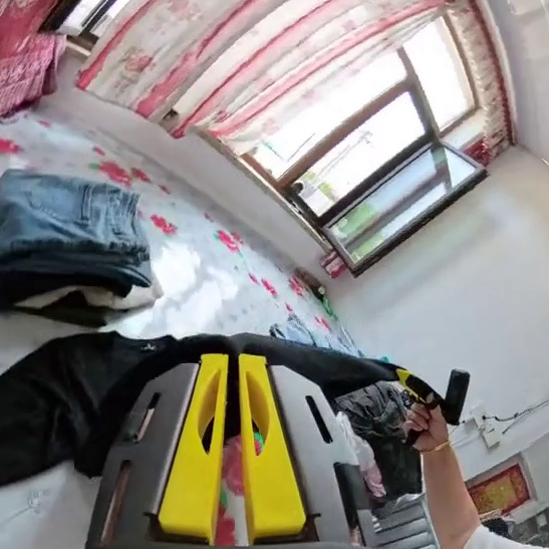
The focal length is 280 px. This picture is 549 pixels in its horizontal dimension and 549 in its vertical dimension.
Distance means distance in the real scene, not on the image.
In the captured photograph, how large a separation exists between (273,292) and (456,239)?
5.870 feet

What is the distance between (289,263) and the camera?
2.66m

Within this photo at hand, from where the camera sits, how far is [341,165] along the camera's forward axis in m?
2.58

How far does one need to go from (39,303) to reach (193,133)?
1.58 metres

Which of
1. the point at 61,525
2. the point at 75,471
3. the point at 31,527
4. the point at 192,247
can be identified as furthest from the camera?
the point at 192,247

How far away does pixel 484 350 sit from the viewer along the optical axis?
181.8 centimetres

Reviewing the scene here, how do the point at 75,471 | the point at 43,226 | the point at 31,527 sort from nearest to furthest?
the point at 31,527 < the point at 75,471 < the point at 43,226

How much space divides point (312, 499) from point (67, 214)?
2.058 feet

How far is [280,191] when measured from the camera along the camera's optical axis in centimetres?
240.6

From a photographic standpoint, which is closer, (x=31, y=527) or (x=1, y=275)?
(x=31, y=527)

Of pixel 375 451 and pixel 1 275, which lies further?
pixel 375 451

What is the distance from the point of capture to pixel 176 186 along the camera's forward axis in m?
1.80

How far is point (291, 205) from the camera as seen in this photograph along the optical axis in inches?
95.36

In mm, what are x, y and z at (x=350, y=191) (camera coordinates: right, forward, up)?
(737, 2727, 828)

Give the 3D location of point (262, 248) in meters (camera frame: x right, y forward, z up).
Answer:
(-0.096, 2.349, 0.218)

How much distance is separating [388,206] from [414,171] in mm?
450

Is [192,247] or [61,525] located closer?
[61,525]

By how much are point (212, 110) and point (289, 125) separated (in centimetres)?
78.5

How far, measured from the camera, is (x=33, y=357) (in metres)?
0.40

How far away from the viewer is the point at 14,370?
34.6 centimetres

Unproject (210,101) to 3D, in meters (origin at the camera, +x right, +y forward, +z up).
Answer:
(-0.347, 1.588, 1.078)

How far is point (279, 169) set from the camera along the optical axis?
243.3 centimetres

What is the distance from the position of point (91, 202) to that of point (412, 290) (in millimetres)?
2451
